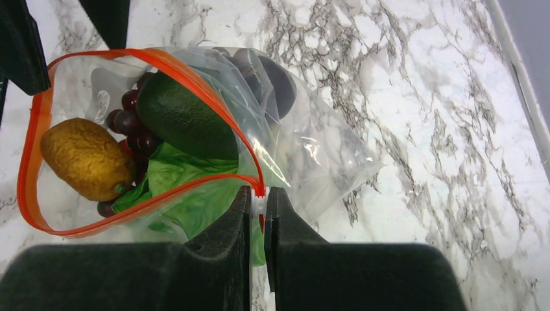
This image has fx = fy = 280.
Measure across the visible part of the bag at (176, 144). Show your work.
Real size ≈ 33.5 cm
Opposite edges: (24, 144), (364, 144)
Size in pixels = 364 - 24 = 340 px
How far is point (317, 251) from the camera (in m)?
0.033
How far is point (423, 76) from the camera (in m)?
0.422
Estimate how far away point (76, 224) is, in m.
0.279
